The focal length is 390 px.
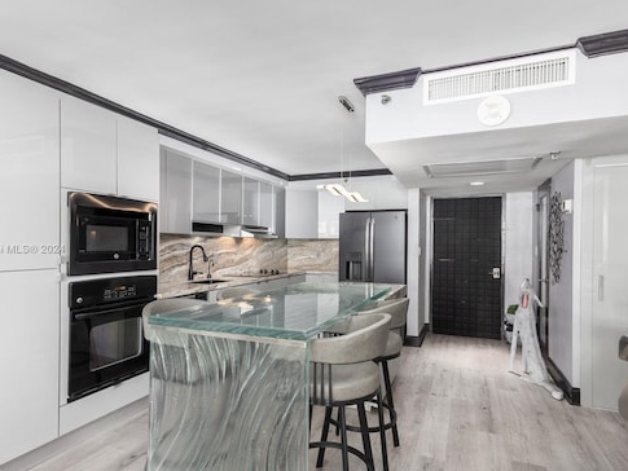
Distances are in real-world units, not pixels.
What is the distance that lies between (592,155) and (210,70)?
296 cm

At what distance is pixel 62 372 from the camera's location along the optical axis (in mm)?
2444

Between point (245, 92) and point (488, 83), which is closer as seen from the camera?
point (488, 83)

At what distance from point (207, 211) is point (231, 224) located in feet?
1.40

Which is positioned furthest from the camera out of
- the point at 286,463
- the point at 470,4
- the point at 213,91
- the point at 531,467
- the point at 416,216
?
the point at 416,216

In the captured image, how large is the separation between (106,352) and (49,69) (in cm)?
189

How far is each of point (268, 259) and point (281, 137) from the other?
7.84 ft

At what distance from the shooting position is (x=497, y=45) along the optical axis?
2.20 meters

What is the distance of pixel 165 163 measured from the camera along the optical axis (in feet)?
11.6

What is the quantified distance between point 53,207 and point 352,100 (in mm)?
2136

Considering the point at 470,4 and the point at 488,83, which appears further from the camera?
the point at 488,83

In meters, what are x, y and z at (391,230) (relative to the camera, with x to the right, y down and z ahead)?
(1.03, -0.05, 5.22)

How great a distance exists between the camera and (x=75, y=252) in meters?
2.54

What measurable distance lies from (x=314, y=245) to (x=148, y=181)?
134 inches

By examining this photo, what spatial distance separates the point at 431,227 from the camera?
593 cm

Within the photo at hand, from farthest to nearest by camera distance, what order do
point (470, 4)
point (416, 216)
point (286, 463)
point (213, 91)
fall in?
1. point (416, 216)
2. point (213, 91)
3. point (470, 4)
4. point (286, 463)

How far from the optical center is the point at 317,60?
2.35 meters

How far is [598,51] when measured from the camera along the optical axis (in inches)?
84.5

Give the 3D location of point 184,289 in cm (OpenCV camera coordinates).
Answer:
(-121, 50, 364)

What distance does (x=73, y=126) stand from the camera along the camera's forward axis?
2579 millimetres

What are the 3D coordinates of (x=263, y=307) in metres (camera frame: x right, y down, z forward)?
(-0.27, 0.39, 2.09)

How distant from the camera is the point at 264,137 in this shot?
405 centimetres
